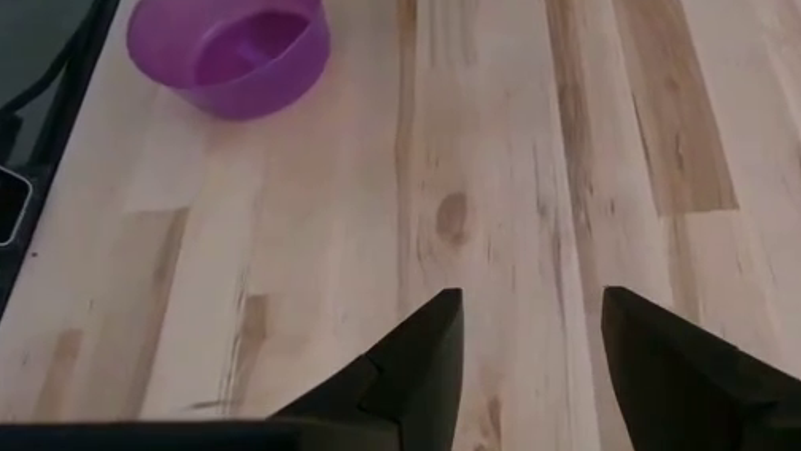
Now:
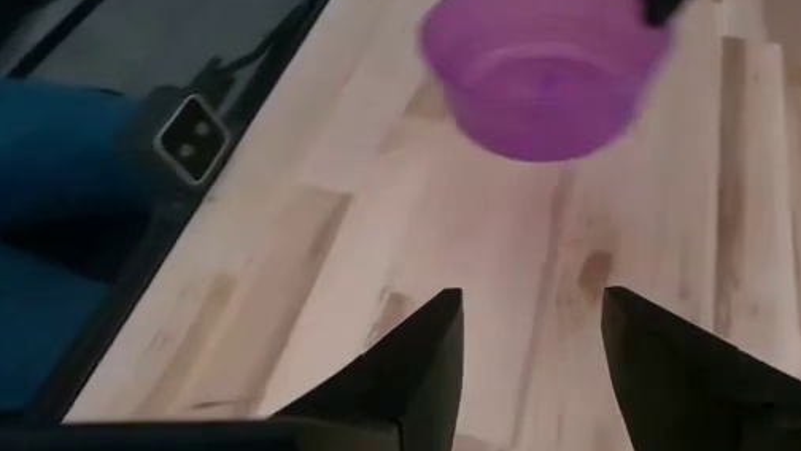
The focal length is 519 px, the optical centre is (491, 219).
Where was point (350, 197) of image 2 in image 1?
[186, 211]
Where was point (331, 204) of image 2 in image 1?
[166, 223]
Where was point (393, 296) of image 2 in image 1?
[251, 300]
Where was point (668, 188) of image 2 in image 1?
[508, 108]
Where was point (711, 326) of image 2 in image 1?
[572, 235]
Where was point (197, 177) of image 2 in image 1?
[2, 238]
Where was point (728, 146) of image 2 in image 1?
[561, 50]
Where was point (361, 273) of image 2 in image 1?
[213, 285]
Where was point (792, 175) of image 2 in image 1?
[627, 62]
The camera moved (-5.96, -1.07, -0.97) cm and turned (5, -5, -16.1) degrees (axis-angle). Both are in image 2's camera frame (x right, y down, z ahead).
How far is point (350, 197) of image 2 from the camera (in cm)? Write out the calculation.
Same point in image 1: (186, 211)
Lens distortion: small
Corrected for the turn = (186, 211) rotated by (-5, 5, 16.1) degrees = (252, 181)
Shift in x = 252 - 350 = -98 px
Pixels from centre = 252 - 491 = -239 px
Depth = (focal length * move right - pixels from centre * move ahead) / shift = (519 * (-5.96) - (-239) * (-0.97)) / (-98) = (-3093.24 - 231.83) / (-98) = -3325.07 / (-98) = 33.9 cm
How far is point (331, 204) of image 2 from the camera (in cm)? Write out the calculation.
Same point in image 1: (166, 223)
Lens distortion: small
Corrected for the turn = (166, 223) rotated by (-5, 5, 16.1) degrees = (231, 187)
Shift in x = 231 - 331 = -100 px
Pixels from centre = 231 - 491 = -260 px
Depth = (focal length * move right - pixels from centre * move ahead) / shift = (519 * (-5.96) - (-260) * (-0.97)) / (-100) = (-3093.24 - 252.2) / (-100) = -3345.44 / (-100) = 33.5 cm
